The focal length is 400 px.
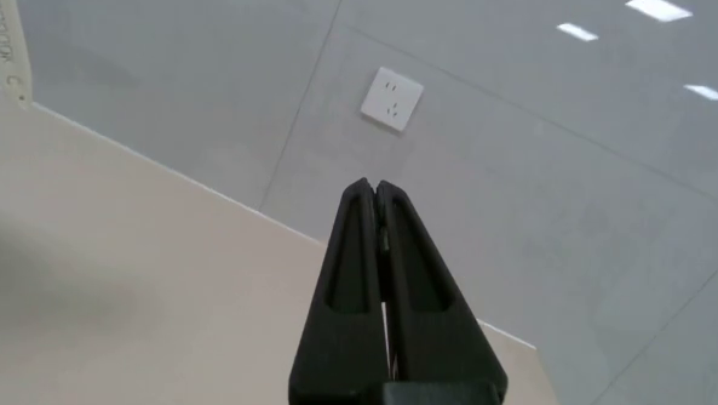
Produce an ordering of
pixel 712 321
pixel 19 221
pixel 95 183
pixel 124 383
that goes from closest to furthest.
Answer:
1. pixel 124 383
2. pixel 19 221
3. pixel 95 183
4. pixel 712 321

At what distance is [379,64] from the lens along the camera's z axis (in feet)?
2.259

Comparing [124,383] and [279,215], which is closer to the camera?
[124,383]

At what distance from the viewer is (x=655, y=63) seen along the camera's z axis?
0.620 m

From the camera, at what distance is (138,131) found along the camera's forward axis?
31.70 inches

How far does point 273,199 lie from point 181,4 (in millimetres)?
399

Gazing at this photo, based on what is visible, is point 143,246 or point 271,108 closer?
point 143,246

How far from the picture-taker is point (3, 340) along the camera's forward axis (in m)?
0.351

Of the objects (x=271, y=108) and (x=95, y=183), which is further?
(x=271, y=108)

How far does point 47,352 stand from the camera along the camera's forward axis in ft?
1.175

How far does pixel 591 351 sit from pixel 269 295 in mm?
685

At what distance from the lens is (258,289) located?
21.45 inches

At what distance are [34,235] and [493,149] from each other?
0.691 m

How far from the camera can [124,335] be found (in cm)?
40.4

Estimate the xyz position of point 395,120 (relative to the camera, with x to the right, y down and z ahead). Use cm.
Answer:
(6.5, -14.8, 71.7)

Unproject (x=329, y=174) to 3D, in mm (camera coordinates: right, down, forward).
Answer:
(-59, -55, 773)

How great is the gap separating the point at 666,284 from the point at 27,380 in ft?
3.120

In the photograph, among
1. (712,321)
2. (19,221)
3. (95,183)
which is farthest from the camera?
(712,321)

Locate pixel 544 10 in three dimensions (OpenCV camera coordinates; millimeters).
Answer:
(288, -299, 618)

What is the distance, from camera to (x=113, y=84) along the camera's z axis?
788 millimetres

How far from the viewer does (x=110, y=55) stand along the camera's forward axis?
2.514ft

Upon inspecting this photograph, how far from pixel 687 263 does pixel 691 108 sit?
10.97 inches

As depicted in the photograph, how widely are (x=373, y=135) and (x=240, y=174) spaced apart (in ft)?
0.940
